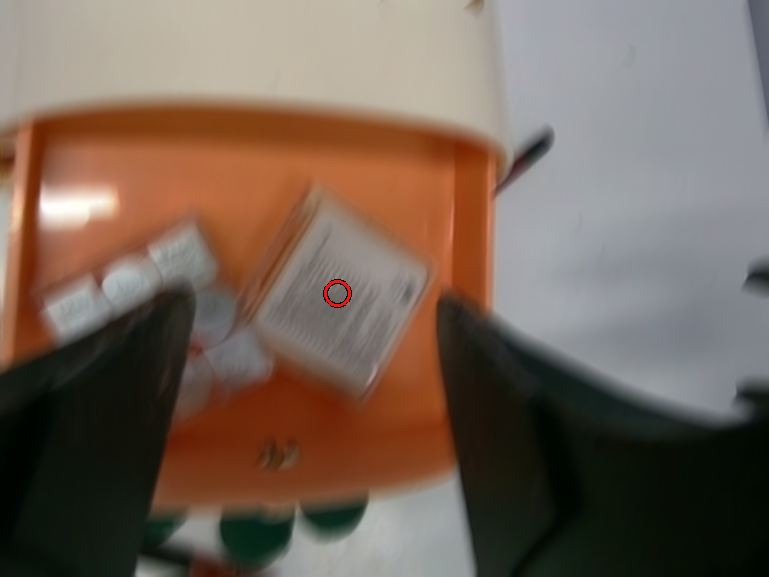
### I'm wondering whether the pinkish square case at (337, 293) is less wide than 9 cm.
yes

